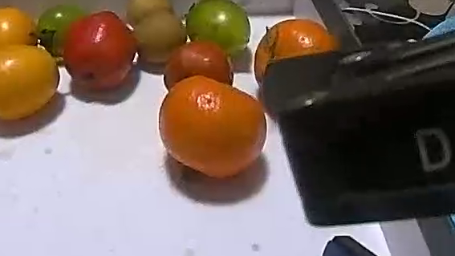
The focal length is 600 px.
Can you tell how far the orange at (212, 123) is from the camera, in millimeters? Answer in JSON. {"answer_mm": 218}
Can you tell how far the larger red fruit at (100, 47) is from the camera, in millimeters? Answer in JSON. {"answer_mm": 270}
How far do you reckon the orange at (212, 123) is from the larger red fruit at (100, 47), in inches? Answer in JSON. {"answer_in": 3.0}
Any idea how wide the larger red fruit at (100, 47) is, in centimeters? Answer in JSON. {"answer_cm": 3.4}
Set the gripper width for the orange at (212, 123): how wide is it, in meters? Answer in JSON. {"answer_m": 0.041}
